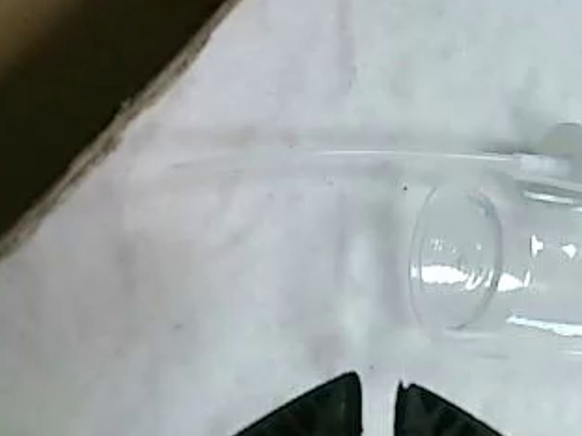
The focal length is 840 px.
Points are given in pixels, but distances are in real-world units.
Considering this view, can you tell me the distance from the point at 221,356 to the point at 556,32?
0.471 feet

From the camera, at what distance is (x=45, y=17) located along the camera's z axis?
0.174 meters

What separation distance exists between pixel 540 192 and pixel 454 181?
2.7 cm

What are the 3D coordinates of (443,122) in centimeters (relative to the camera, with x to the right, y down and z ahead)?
(3.9, -2.5, 21.6)

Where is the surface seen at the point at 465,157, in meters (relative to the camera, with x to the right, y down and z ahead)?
(0.045, -0.016, 0.215)

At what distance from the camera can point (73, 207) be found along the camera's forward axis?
16.9cm

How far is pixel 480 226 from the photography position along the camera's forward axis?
20.9 centimetres

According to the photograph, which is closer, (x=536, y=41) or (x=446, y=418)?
(x=446, y=418)

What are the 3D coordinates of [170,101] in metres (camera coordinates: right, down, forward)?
(-0.025, -0.024, 0.184)

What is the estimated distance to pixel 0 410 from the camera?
6.05 inches

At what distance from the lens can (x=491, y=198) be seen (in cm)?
21.4

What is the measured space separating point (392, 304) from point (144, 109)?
0.069m

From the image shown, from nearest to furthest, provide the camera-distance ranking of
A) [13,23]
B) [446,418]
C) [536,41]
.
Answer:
[446,418]
[13,23]
[536,41]

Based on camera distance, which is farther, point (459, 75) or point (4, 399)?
point (459, 75)

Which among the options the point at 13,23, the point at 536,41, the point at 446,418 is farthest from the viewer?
the point at 536,41

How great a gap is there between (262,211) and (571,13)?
0.126 m

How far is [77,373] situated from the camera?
16.1 cm

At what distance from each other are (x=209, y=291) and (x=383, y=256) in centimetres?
4.4

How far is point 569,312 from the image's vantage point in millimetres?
215

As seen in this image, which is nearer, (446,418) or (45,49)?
(446,418)

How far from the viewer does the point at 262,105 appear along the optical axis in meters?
0.194

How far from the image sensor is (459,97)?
0.724 ft
